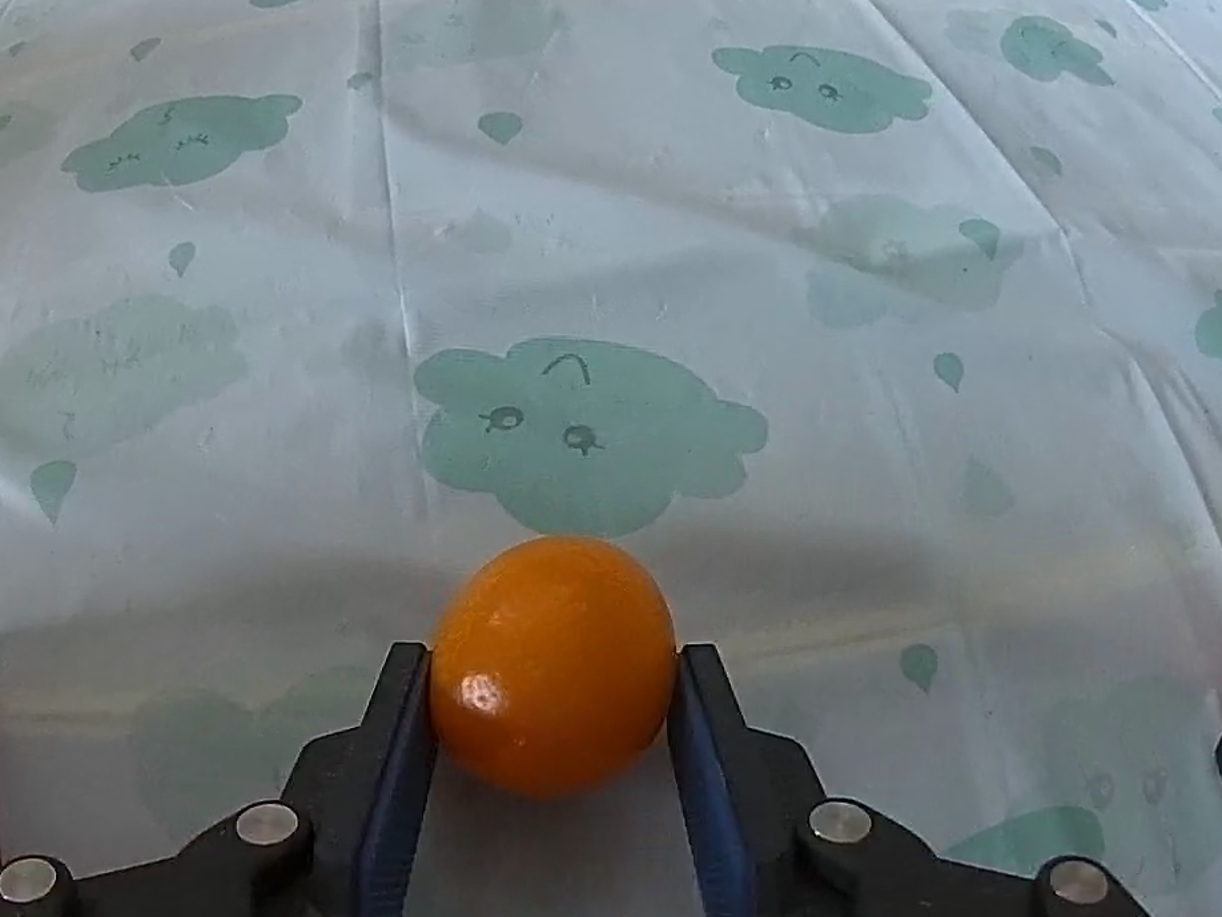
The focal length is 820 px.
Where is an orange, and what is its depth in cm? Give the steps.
Position in the image: (557, 650)
Edges: (552, 538), (552, 796)
Span in pixels = 796 - 538 = 258 px
True span: about 3.6 cm
Depth = focal length * true span / span in pixels = 820 * 3.6 / 258 = 11.4 cm
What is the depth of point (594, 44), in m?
0.22
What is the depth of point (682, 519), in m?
0.15
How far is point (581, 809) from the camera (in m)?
0.12
